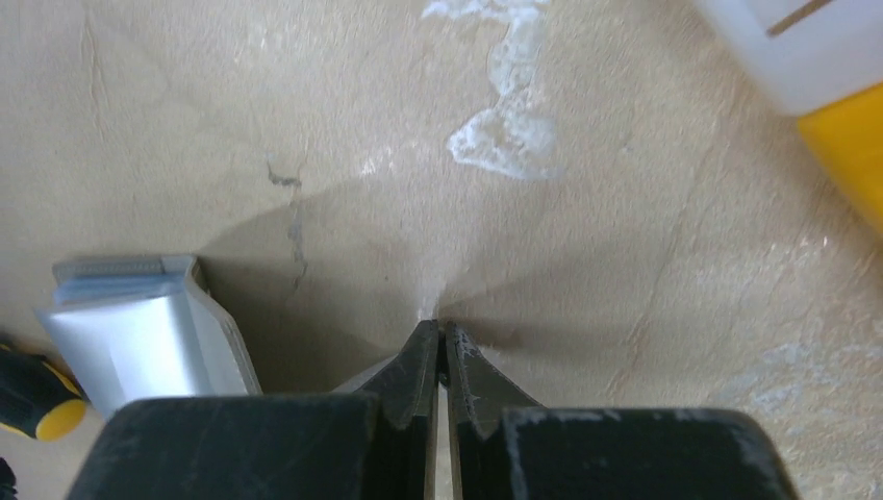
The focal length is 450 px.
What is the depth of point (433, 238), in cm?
14.5
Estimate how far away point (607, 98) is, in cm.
11.7
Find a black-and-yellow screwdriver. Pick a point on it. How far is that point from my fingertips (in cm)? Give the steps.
Where the fingertips would meet: pixel (444, 336), depth: about 14.8 cm
Black-and-yellow screwdriver: pixel (41, 400), depth: about 20.6 cm
Forward = object depth - fingertip depth = 20.6 - 14.8 = 5.8 cm
Right of the fingertips: about -18.7 cm
Down from the fingertips: about 4.0 cm
Distance = sqrt(forward^2 + right^2 + down^2) = sqrt(5.8^2 + (-18.7)^2 + 4.0^2) = 20.0 cm
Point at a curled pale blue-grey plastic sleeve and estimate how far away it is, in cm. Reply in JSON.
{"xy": [148, 343], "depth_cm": 17.4}
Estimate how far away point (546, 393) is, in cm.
15.1
